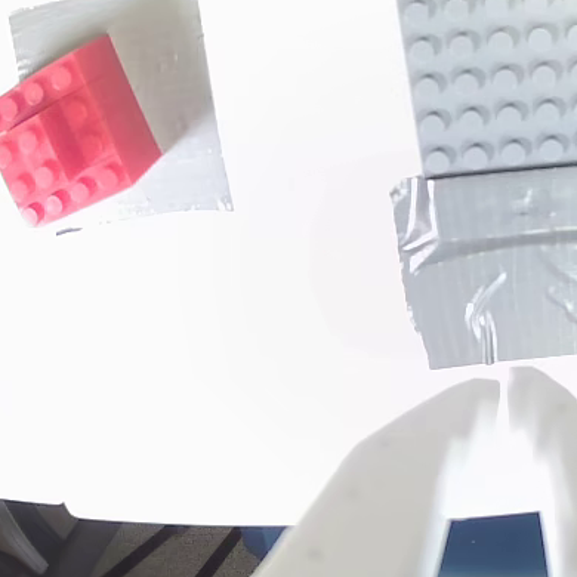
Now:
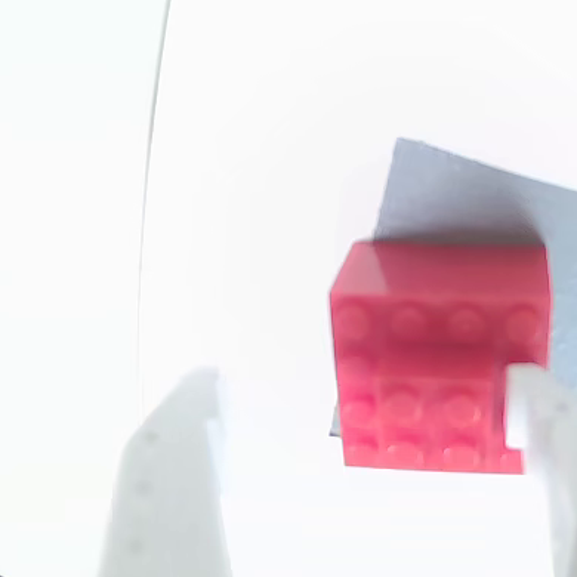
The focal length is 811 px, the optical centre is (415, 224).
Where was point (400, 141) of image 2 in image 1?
[10, 17]
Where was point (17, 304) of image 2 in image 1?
out of view
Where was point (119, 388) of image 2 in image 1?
out of view
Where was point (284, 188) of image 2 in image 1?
out of view
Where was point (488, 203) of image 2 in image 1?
[67, 24]
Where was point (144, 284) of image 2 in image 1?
out of view
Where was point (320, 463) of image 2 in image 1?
[64, 263]
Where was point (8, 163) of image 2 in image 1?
out of view
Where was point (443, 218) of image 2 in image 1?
[49, 47]
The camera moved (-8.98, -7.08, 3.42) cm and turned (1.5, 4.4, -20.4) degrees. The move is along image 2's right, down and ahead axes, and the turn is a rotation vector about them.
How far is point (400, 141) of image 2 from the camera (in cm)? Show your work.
Same point in image 1: (10, 17)
Lens distortion: too large to triangulate
Depth by eye ≈ 13.6 cm
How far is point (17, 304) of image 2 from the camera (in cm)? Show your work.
Same point in image 1: out of view, so can't triangulate
Depth by eye ≈ 15.9 cm
